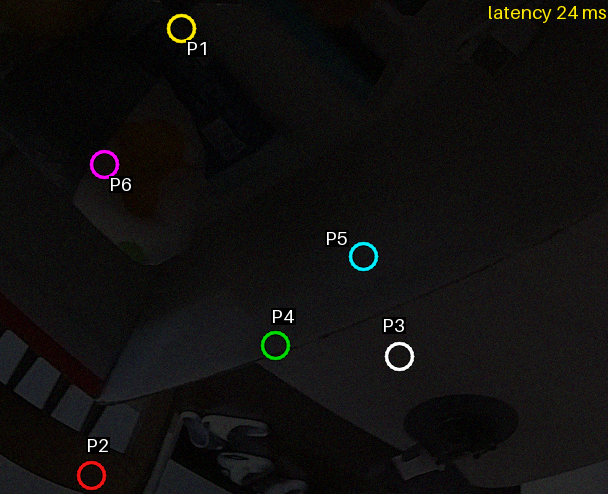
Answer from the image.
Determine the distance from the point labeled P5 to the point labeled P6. It's about 9.1 centimetres.
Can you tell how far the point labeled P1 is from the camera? About 22.0 centimetres from the camera.
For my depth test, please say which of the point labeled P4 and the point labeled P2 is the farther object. Looks like the point labeled P2.
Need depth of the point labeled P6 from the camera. 18.5 centimetres or so.
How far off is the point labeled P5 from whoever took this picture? That's 18.4 centimetres.
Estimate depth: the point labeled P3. About 35.7 centimetres.
